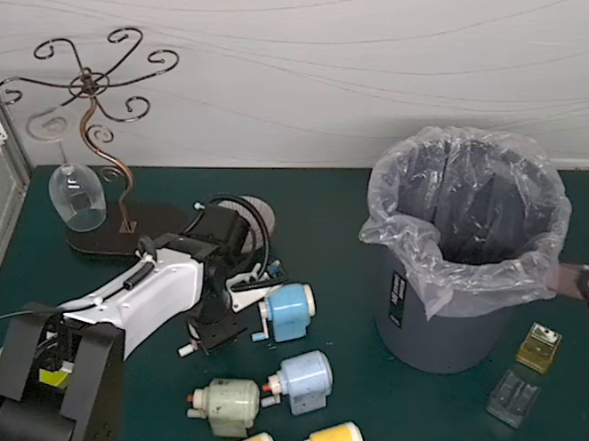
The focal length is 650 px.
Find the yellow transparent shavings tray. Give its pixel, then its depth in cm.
(539, 347), 99.8 cm
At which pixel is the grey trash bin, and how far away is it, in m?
(408, 337), 0.984 m
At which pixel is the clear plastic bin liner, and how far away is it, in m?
(478, 220), 0.976 m
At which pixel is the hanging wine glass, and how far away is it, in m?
(78, 197), 0.911 m
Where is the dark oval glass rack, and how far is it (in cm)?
(117, 236), 111.6 cm
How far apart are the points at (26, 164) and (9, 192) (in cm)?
6.1
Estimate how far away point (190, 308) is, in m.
0.696
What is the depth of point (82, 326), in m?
0.541
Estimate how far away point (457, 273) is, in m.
0.747
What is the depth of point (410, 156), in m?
0.863
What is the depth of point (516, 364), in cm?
98.4
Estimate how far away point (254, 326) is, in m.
0.978
